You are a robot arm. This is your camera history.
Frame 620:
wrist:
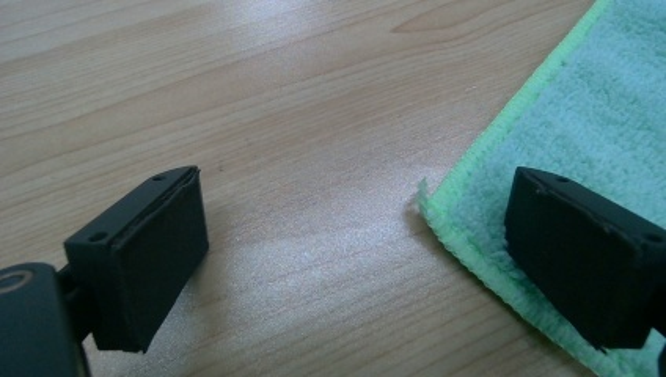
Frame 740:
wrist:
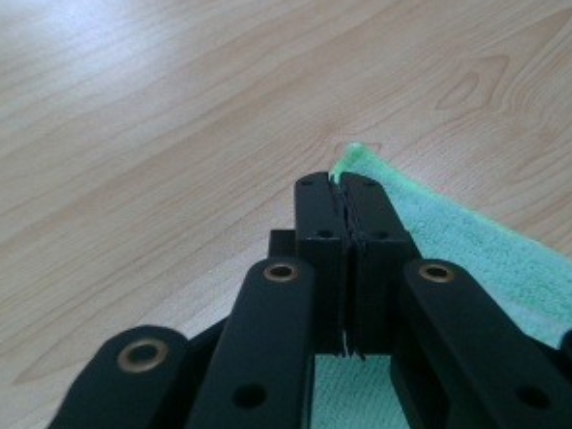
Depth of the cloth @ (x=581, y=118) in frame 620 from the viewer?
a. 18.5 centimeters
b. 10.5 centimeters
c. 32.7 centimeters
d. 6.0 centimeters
b.

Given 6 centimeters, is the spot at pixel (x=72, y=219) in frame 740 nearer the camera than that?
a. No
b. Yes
a.

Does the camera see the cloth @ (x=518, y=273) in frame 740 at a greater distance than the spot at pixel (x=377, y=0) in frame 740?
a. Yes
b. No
b.

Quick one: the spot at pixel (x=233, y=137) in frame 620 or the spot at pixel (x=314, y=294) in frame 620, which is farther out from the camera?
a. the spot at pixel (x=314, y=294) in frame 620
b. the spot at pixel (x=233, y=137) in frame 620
b.

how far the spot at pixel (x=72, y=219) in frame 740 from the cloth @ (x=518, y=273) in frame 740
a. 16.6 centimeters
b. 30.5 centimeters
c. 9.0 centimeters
a.

